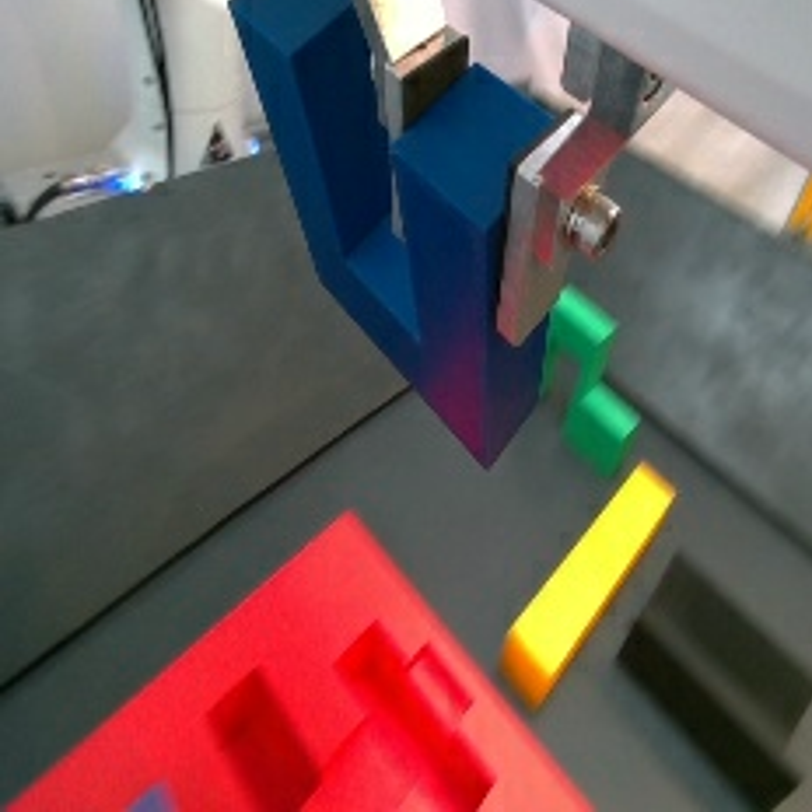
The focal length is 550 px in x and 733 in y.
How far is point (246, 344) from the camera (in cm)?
46.2
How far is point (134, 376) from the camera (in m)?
0.407
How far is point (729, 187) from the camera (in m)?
0.686
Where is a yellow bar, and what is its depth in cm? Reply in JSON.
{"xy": [558, 621], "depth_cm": 40.1}
